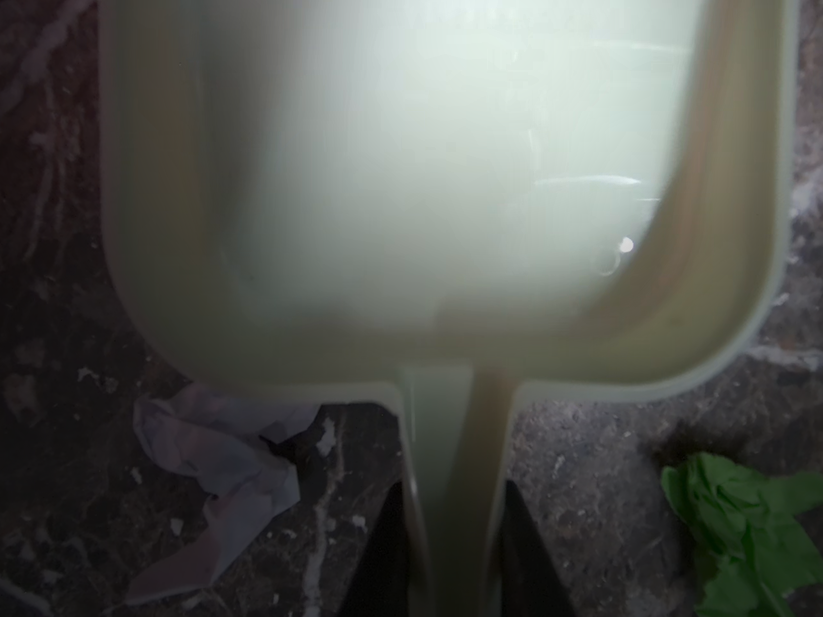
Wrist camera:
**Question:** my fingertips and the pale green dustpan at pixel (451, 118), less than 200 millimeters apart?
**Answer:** yes

